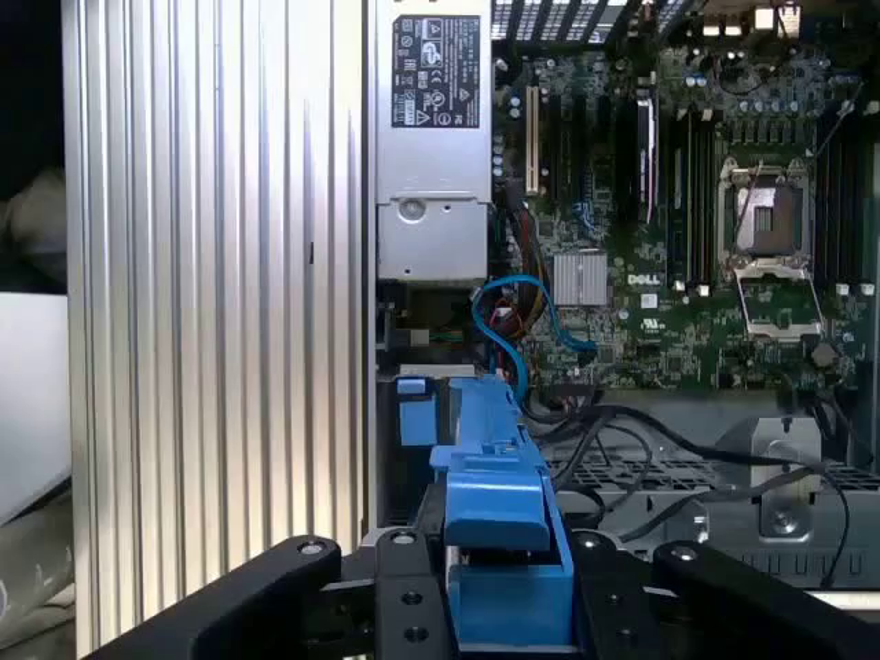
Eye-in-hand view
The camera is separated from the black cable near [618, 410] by 46.6 cm.
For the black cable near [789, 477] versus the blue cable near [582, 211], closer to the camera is the black cable.
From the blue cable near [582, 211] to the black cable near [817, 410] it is 26.6 cm.
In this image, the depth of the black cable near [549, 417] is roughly 45.4 cm.
